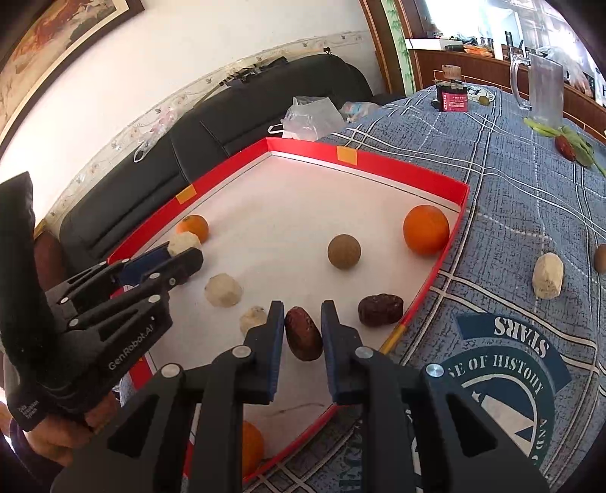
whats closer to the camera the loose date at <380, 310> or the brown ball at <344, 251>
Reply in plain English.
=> Looks like the loose date.
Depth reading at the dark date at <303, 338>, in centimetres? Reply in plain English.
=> Depth: 10.6 centimetres.
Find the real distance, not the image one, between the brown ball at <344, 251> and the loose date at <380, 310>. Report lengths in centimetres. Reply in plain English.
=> roughly 4.4 centimetres
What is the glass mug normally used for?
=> It is used for holding drinks.
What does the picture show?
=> A black gripper holds a dark, wrinkled date-like item over a red-rimmed white tray with small round items, on a blue patterned tablecloth.
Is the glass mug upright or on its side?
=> The glass mug is upright.
